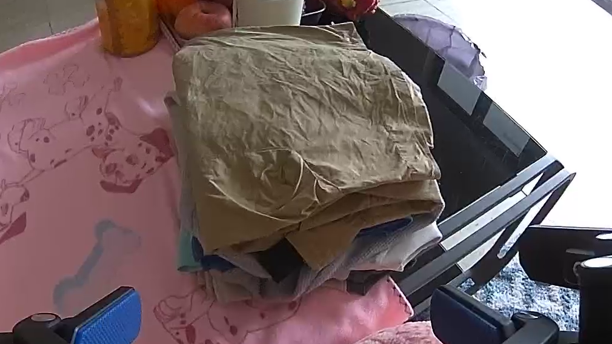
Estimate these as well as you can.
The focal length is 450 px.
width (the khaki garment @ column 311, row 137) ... 204mm
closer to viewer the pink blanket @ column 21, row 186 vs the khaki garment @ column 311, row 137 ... The khaki garment
